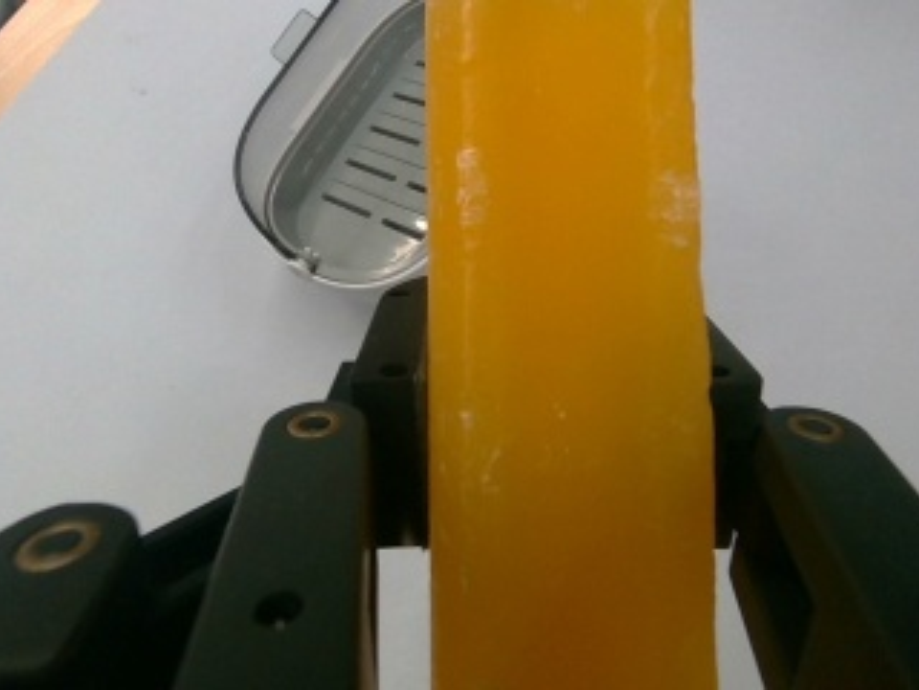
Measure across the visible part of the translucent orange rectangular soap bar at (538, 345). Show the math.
True span ≈ 3.4 cm
Edges: (431, 347), (704, 342)
Span in the image = √((704 − 431)² + (347 − 342)²) = 273 px
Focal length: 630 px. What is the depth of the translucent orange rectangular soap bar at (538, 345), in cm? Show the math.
Depth = focal length × true span / span in the image = 630 × 3.4 / 273 = 7.8 cm
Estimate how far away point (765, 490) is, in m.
0.074
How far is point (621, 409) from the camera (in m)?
0.075
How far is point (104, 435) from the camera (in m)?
0.249
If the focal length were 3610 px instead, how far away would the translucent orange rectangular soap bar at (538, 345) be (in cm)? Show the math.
Depth = focal length × true span / span in the image = 3610 × 3.4 / 273 = 45.0 cm
